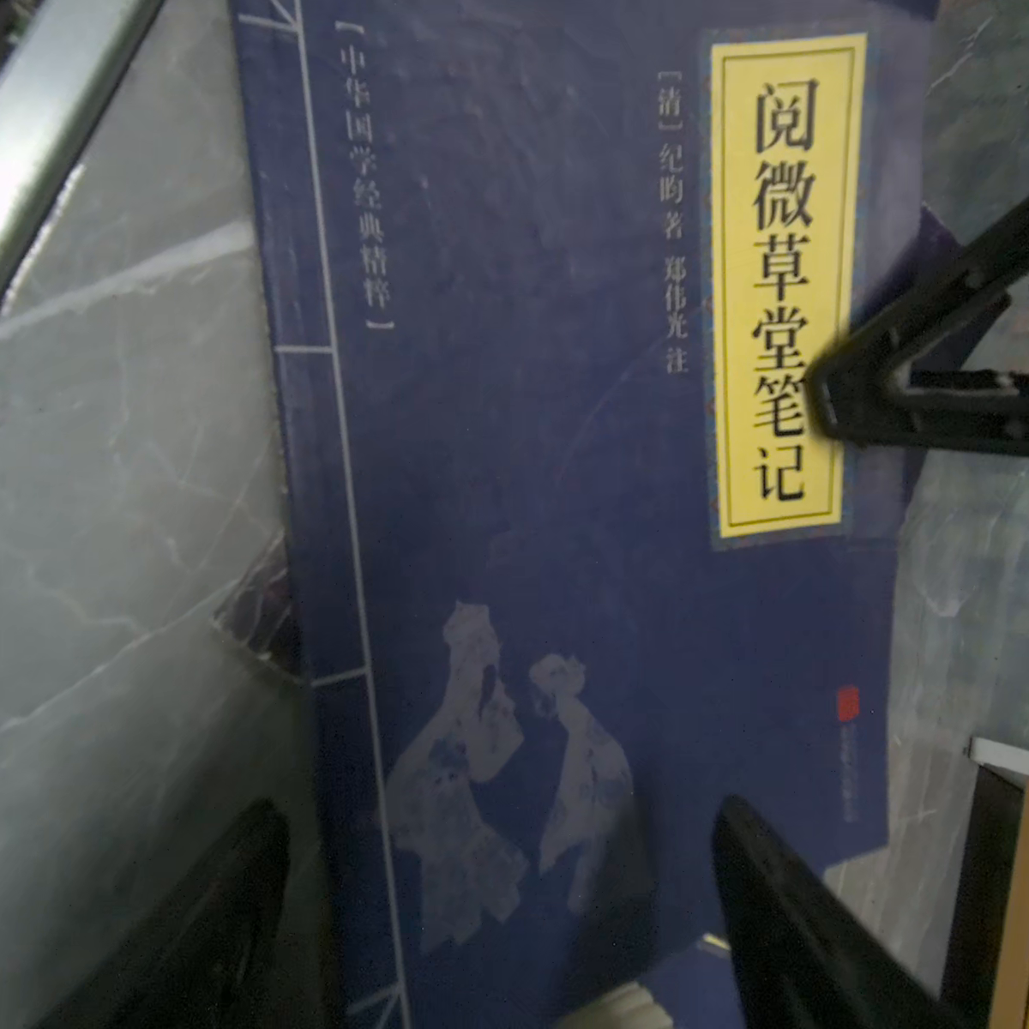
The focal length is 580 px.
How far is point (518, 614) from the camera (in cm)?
10.7
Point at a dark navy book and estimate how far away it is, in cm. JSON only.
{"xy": [589, 205], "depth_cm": 11.0}
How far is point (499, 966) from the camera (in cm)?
10.3
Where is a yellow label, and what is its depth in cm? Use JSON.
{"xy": [784, 87], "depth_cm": 11.4}
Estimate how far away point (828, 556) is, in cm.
13.2
